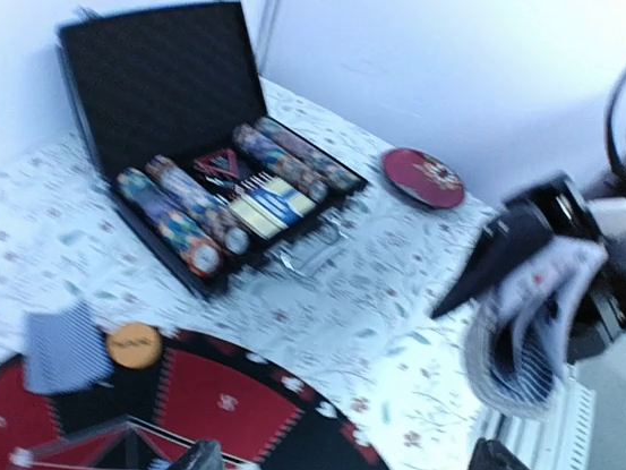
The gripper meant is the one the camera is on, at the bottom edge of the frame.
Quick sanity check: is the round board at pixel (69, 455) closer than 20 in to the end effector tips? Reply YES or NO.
YES

